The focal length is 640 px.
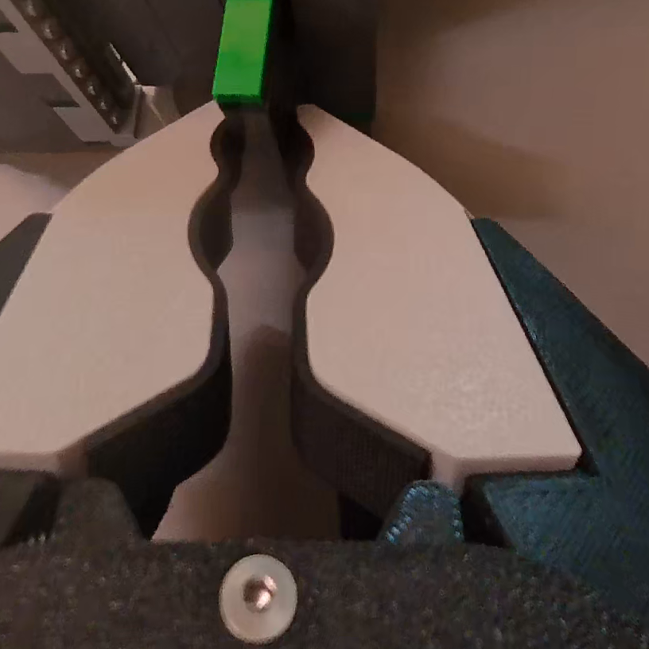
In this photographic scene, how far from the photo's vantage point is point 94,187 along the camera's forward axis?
0.095m

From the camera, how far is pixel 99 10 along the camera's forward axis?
11.6 centimetres

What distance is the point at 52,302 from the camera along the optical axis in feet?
0.258

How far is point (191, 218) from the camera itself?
92mm

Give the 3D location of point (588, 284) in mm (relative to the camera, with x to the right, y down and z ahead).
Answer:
(64, -12, 165)

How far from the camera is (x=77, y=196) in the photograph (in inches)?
3.66

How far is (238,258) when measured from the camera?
6.65 inches

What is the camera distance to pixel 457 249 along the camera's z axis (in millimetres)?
92

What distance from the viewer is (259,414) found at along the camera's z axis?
0.535 ft

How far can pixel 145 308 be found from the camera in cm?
7.9
